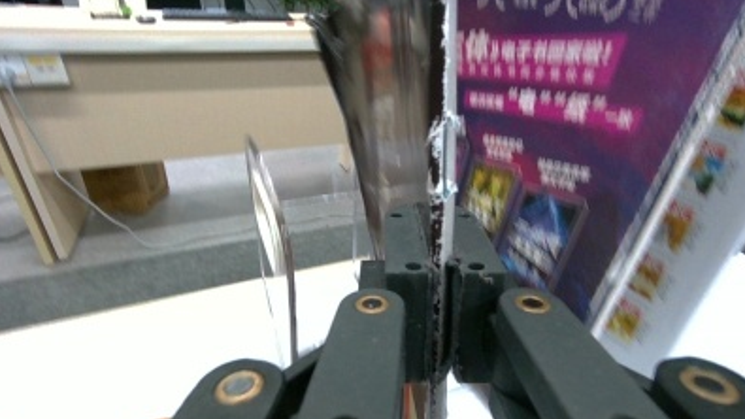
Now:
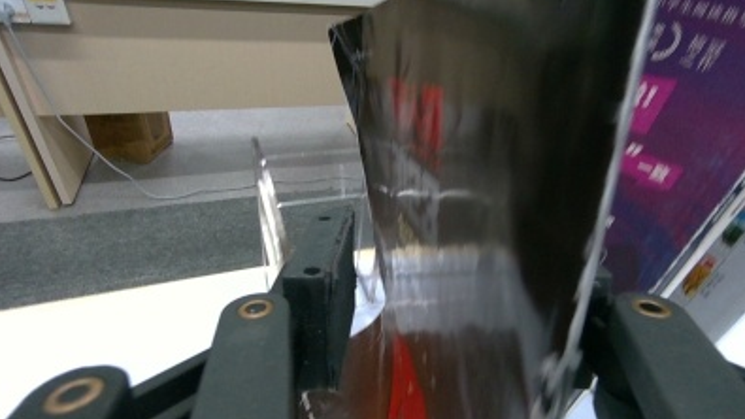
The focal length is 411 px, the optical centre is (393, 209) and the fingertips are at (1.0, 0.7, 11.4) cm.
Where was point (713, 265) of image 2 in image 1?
[692, 216]
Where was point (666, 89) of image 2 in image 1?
[619, 43]
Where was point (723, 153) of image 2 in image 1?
[675, 87]
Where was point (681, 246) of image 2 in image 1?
[651, 178]
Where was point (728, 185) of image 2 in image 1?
[684, 113]
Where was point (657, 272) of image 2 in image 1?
[634, 206]
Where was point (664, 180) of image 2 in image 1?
[630, 125]
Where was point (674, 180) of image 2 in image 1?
[637, 122]
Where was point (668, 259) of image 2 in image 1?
[642, 192]
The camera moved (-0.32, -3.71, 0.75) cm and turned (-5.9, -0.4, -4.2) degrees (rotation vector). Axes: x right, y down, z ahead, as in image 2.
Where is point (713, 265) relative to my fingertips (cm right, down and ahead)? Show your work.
Match in image 1: (692, 216)
Lens distortion: small
Corrected for the turn = (692, 216) rotated by (5.9, 0.4, 4.2) degrees = (697, 196)
Parallax in y = 196 - 265 = -69 px
Pixels from centre = 196 - 209 = -13 px
Depth = (focal length * move down - pixels from centre * move ahead) / parallax = (411 * (-3.71) - (-13) * 0.75) / (-69) = (-1524.81 - (-9.75)) / (-69) = -1515.06 / (-69) = 22.0 cm
Right of the camera ≈ 17.4 cm
Down from the camera ≈ 3.0 cm
From the fingertips = (right, down, depth) - fingertips = (17.4, 3.0, 22.0) - (1.0, 0.7, 11.4) = (16.4, 2.3, 10.6) cm
Between the fingers? no
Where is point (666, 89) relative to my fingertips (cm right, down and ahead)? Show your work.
Match in image 1: (619, 43)
Lens distortion: small
Corrected for the turn = (619, 43) rotated by (5.9, 0.4, 4.2) degrees = (647, 9)
Parallax in y = 9 - 89 = -80 px
Pixels from centre = 9 - 209 = -200 px
Depth = (focal length * move down - pixels from centre * move ahead) / parallax = (411 * (-3.71) - (-200) * 0.75) / (-80) = (-1524.81 - (-150)) / (-80) = -1374.81 / (-80) = 17.2 cm
Right of the camera ≈ 11.6 cm
Down from the camera ≈ -5.1 cm
From the fingertips = (right, down, depth) - fingertips = (11.6, -5.1, 17.2) - (1.0, 0.7, 11.4) = (10.6, -5.8, 5.8) cm
Between the fingers? no
